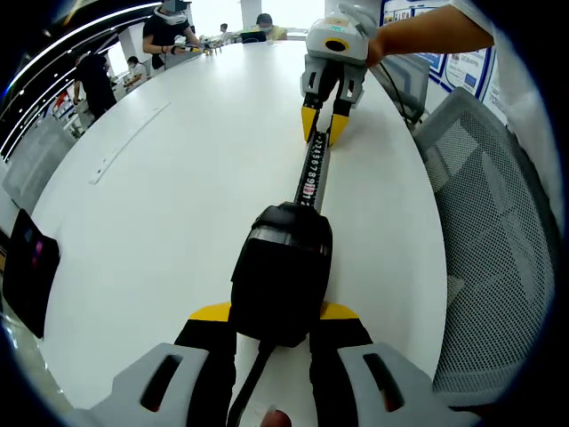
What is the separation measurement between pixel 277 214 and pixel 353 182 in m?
0.160

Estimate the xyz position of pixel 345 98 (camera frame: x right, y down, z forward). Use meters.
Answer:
(0.087, -0.156, 0.202)

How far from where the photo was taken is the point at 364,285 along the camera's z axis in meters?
0.151

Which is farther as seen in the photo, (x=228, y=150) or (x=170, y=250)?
(x=228, y=150)

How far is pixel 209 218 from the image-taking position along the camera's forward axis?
0.190 meters

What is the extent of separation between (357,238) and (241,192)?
0.438 feet

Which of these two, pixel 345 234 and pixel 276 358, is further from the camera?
pixel 345 234

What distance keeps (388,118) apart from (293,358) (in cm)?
42.4

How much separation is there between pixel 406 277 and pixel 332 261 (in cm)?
8.3

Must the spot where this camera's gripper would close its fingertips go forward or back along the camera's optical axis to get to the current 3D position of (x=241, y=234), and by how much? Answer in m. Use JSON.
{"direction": "forward", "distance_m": 0.064}

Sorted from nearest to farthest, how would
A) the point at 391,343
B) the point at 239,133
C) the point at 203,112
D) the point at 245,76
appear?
1. the point at 391,343
2. the point at 239,133
3. the point at 203,112
4. the point at 245,76

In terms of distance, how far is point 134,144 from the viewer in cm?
28.5

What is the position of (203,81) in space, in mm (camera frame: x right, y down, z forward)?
(-247, -436, 455)

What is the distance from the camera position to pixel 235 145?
0.825 feet

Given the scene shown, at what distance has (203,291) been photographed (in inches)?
5.93

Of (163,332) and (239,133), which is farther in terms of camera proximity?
(239,133)

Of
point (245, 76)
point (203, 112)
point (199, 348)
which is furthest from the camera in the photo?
point (245, 76)

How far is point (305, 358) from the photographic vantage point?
11.9 centimetres

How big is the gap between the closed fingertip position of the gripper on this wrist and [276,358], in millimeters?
55

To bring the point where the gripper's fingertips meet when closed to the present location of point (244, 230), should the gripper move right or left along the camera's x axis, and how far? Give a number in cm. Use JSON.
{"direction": "left", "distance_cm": 3.7}

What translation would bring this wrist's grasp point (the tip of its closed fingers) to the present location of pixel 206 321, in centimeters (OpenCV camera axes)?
(-4.2, -0.4, -3.3)

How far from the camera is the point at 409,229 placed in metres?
0.177

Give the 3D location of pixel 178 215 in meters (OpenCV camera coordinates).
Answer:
(-0.115, -0.001, 0.192)

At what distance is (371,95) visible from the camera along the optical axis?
370mm

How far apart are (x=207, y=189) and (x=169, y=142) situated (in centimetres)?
15.6

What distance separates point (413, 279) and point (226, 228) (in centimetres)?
20.1

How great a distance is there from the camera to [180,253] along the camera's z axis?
0.554 feet
